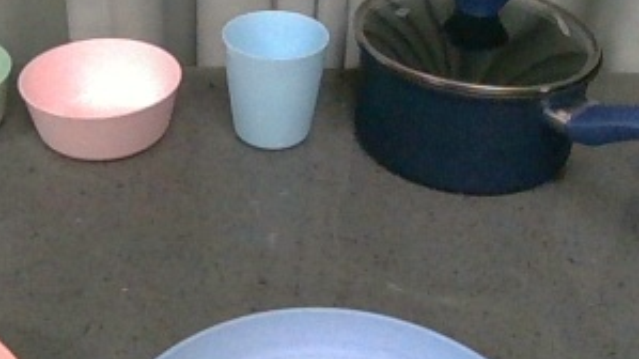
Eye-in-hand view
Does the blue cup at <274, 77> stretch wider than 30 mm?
yes
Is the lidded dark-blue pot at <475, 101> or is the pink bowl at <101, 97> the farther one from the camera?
the pink bowl
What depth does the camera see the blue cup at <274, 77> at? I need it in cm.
58.5 cm
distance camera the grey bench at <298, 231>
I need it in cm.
54.1 cm
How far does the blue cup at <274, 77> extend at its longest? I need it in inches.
4.1 in
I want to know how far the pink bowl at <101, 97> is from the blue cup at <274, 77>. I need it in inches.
6.1 in
